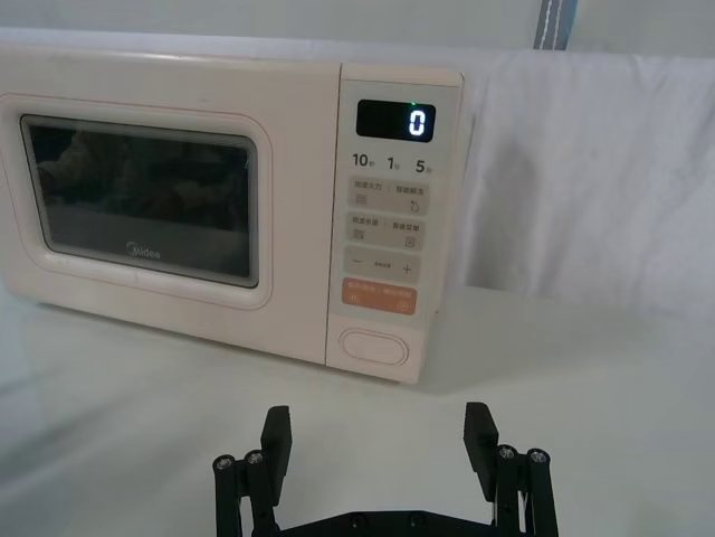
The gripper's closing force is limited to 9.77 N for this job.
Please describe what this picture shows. A pale Midea microwave oven with a lit display stands on a white surface in front of white fabric, with the two black jaws of a gripper visible at the bottom edge.
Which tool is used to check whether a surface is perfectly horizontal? A spirit level
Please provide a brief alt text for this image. Gripper facing a closed microwave oven
camera to the button @ (377, 345) distance pls
Measure in cm. Format: JSON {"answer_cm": 35.7}
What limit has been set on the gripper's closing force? The closing force is limited to 9.77 N.
Please give distance of the button @ (377, 345) from the spot at pixel (222, 141). Measure in cm. Format: JSON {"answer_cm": 19.8}
If you measured from the camera, would the spot at pixel (222, 141) or the spot at pixel (709, 200) be closer? Format: JSON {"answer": "spot at pixel (222, 141)"}
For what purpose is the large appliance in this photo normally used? It is normally used to heat or cook food.
